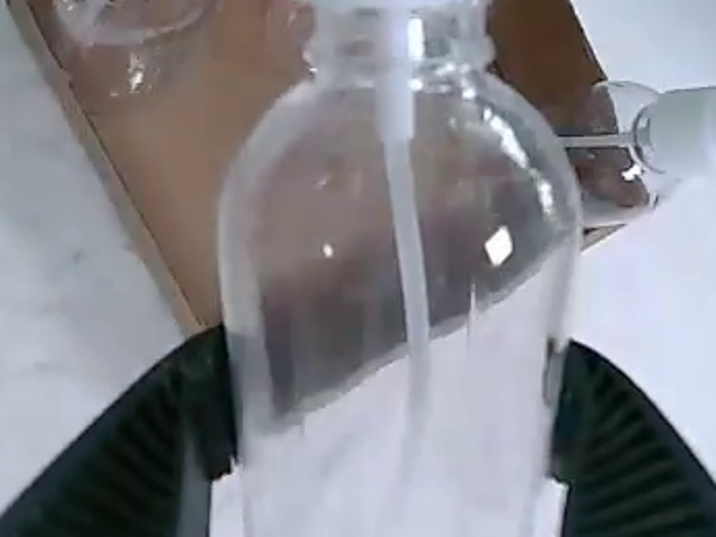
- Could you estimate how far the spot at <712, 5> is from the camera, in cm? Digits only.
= 39.2
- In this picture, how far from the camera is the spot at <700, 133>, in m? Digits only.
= 0.234
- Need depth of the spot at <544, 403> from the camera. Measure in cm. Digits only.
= 12.5
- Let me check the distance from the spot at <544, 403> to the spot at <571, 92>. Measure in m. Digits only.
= 0.221
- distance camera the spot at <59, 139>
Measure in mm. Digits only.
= 303
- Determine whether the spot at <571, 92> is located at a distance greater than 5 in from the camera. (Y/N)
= Y
